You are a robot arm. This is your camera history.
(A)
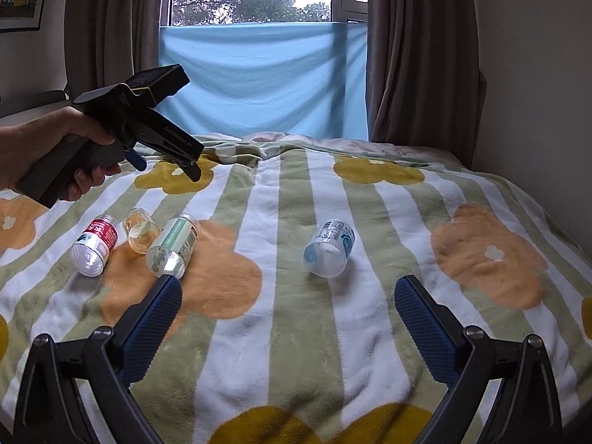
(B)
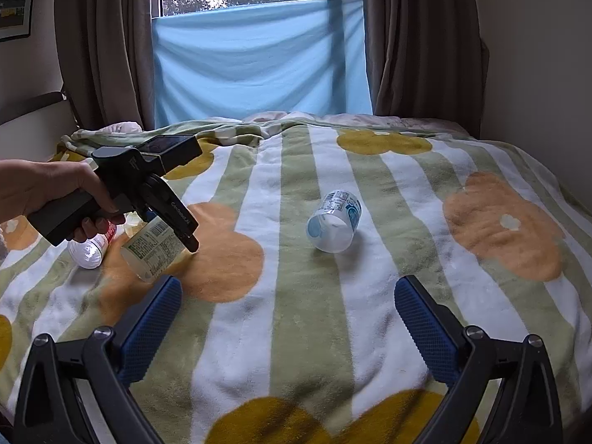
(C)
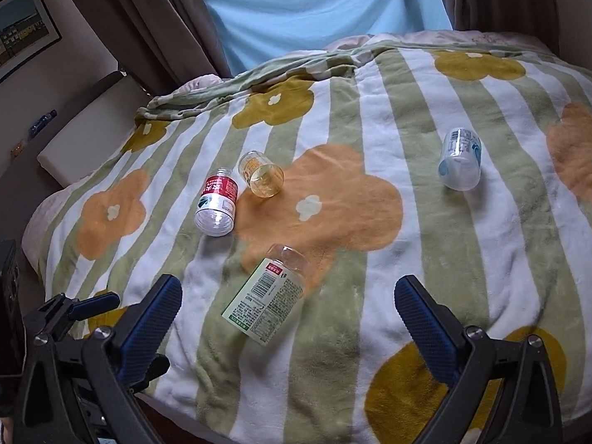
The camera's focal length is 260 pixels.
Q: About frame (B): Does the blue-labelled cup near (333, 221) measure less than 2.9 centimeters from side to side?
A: No
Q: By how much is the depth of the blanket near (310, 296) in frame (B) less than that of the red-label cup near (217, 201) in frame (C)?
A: 12.6 centimeters
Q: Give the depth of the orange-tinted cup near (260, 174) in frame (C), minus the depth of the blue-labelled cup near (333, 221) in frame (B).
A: 10.1 centimeters
